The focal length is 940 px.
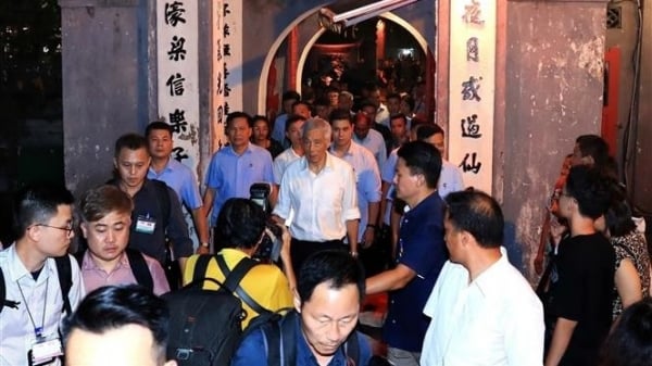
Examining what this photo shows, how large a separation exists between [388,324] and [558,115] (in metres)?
4.11

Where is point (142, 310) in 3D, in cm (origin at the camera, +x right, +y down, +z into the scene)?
(-46, 32, 236)

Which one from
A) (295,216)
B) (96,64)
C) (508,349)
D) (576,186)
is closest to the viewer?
(508,349)

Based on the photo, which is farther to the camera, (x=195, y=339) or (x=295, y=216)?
(x=295, y=216)

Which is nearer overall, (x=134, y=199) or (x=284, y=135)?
(x=134, y=199)

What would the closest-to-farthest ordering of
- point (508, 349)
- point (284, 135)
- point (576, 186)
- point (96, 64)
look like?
point (508, 349) < point (576, 186) < point (96, 64) < point (284, 135)

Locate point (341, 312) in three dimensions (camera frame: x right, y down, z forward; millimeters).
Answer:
(50, 413, 3014)

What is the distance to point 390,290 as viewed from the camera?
4.64m

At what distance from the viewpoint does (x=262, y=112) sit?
13.8 meters

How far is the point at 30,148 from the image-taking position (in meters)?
13.4

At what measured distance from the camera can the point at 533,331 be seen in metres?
3.58

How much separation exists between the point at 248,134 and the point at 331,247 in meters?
1.68

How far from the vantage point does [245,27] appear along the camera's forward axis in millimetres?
13508

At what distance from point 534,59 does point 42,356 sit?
564 centimetres

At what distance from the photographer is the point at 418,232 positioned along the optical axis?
4707mm

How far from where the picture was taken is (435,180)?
16.0 ft

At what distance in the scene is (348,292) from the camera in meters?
3.04

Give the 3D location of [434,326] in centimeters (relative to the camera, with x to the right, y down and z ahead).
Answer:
(46, 61, 401)

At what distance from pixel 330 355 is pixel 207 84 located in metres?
5.43

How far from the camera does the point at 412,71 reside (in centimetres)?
1967

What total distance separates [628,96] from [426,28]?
3339mm

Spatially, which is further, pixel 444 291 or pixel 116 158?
pixel 116 158

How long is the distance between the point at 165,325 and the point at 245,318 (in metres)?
1.69
